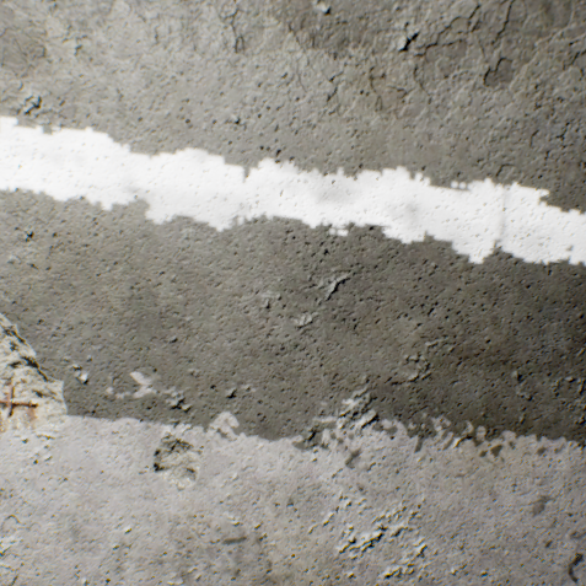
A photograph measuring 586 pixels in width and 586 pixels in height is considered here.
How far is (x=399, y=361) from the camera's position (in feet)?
2.72

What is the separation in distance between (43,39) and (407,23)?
2.22 feet

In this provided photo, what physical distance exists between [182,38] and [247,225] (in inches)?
14.3

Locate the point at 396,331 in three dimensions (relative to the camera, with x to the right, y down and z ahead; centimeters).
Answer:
(22, 8, 82)

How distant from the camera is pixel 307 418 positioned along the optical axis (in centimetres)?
87

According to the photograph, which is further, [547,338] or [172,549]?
[172,549]

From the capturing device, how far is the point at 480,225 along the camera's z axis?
760mm

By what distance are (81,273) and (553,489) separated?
114cm

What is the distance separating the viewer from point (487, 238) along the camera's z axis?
0.77 metres

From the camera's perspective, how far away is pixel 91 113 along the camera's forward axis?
0.78 meters

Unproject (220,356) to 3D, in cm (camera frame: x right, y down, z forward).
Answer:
(-15, 13, 86)

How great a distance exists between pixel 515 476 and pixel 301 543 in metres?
0.51

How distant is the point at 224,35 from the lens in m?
0.71

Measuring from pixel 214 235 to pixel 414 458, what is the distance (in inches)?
25.5

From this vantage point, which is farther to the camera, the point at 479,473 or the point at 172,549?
the point at 172,549

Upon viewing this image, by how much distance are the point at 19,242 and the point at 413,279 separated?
2.67ft

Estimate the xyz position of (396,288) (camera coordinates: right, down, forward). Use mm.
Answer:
(216, -12, 798)

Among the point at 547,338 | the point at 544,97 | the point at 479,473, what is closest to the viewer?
the point at 544,97

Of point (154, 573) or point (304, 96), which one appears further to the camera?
point (154, 573)

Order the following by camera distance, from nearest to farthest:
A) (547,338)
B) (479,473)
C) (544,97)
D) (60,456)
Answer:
(544,97) < (547,338) < (479,473) < (60,456)

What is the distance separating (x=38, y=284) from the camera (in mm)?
866

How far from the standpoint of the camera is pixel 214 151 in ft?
2.53

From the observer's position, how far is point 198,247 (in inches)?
32.2
